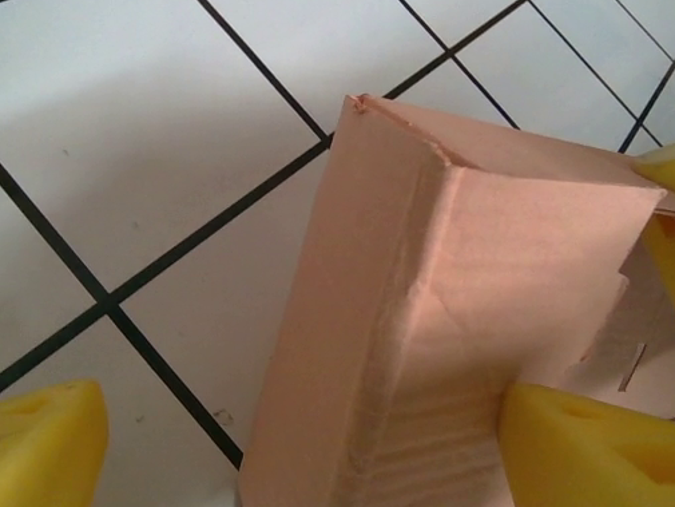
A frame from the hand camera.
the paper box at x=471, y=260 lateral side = right
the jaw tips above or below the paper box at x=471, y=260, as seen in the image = below
